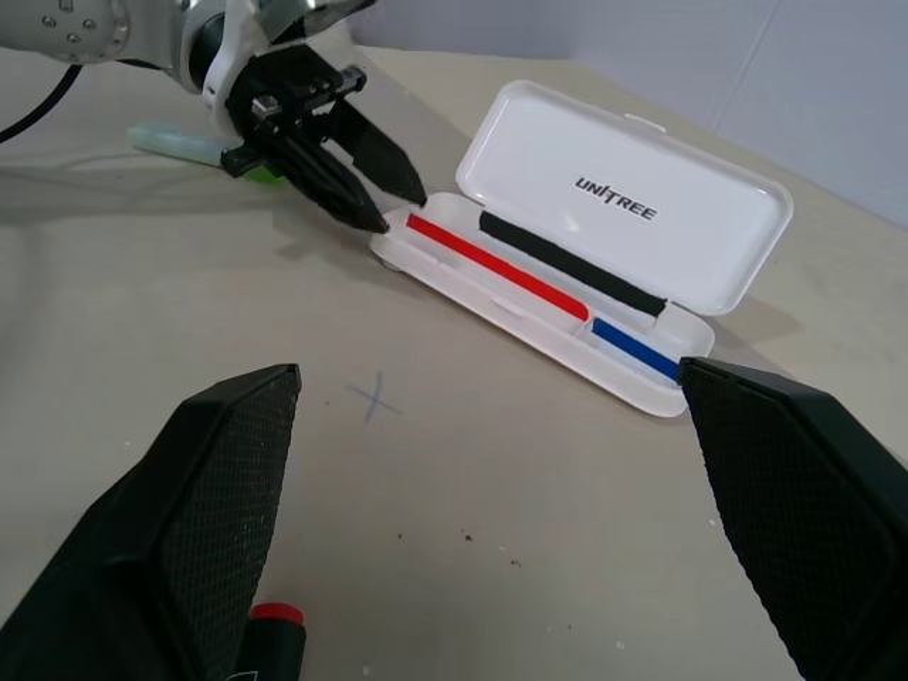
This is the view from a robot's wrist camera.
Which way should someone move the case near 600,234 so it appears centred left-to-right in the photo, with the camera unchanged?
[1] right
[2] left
[2] left
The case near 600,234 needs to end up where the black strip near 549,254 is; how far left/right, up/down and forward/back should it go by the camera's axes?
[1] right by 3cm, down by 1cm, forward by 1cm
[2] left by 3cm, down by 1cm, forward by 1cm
[2] left by 3cm, down by 1cm, forward by 1cm
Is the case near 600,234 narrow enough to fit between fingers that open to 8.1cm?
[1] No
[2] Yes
[1] No
